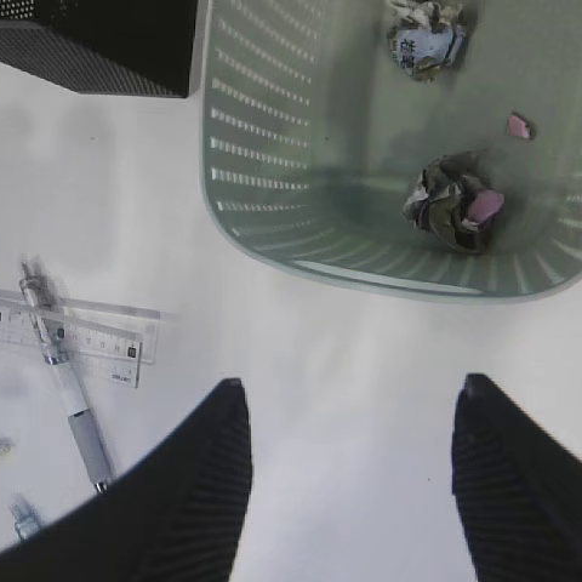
If the robot shifts sideways to the camera's left, does it go away from or toward the ruler @ <109, 338>?
a. away from
b. toward
b.

If I widen the canvas only on the side opposite where the pen @ <36, 291> lies relative to the gripper, do I extend the left or right edge?
a. left
b. right
b.

